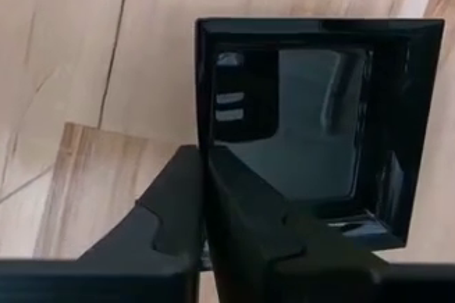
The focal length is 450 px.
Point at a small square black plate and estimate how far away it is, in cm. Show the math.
Location: (313, 86)
Edges: (198, 131), (425, 134)
Apparent size = √((425 − 198)² + (134 − 131)²) = 227 px
Physical size ≈ 5.8 cm
Depth = focal length × physical size ÷ apparent size = 450 × 5.8 ÷ 227 = 11.5 cm
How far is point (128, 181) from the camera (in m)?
0.118
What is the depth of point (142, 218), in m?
0.069
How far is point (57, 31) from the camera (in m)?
0.105
